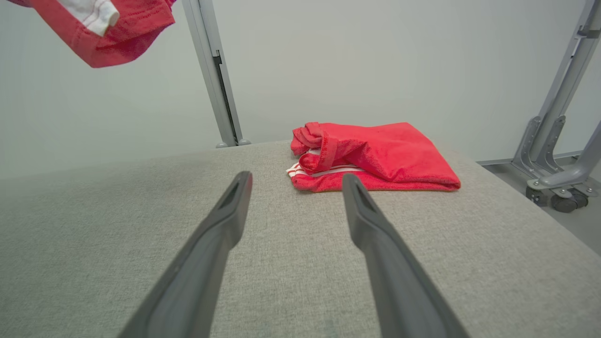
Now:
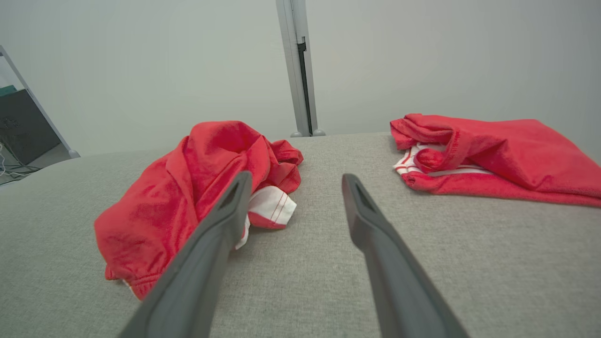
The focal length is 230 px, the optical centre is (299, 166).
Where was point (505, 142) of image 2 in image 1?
[366, 143]
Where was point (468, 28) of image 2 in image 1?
[364, 45]
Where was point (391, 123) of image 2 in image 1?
[293, 131]
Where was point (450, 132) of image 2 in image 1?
[321, 139]
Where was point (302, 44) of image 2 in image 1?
[217, 57]
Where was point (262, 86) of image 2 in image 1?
[180, 98]
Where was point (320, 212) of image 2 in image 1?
hidden
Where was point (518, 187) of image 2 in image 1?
[380, 180]
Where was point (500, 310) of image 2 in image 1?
[346, 283]
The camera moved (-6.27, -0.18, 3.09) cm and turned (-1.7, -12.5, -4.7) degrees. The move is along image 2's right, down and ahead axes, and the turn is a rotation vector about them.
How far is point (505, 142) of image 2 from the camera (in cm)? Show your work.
In image 1: (366, 143)
Lens distortion: too large to triangulate
Depth by eye ≈ 22.0 cm
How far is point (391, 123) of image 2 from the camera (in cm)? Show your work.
In image 1: (293, 131)
Lens distortion: small
Without the rotation = (293, 131) rotated by (1.7, 12.5, 4.7) degrees = (347, 125)
Shift in x = 347 - 391 = -44 px
Pixels from centre = 347 - 299 = 48 px
Depth = (focal length · move right - pixels from centre · move ahead) / shift = (230 · (-6.27) - 48 · 3.09) / (-44) = (-1442.1 - 148.32) / (-44) = -1590.42 / (-44) = 36.1 cm
